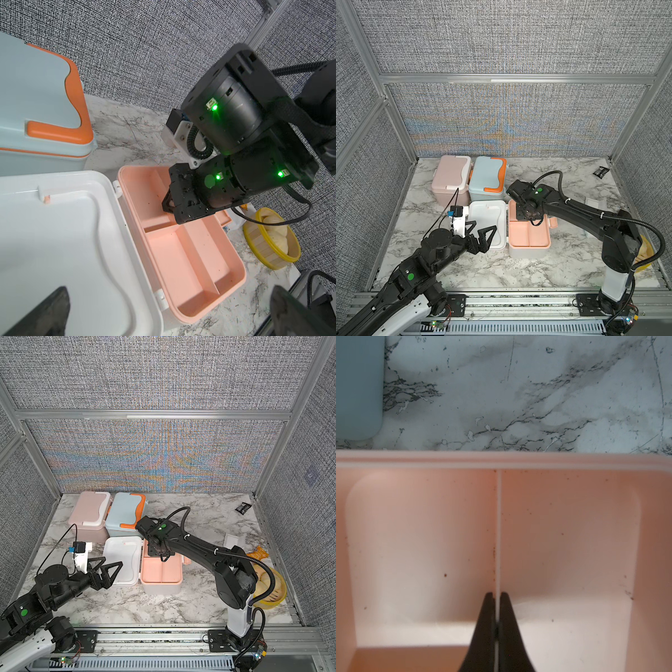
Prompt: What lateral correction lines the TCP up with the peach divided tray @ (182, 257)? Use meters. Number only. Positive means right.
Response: 0.027

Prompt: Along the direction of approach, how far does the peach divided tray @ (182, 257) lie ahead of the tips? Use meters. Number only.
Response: 0.163

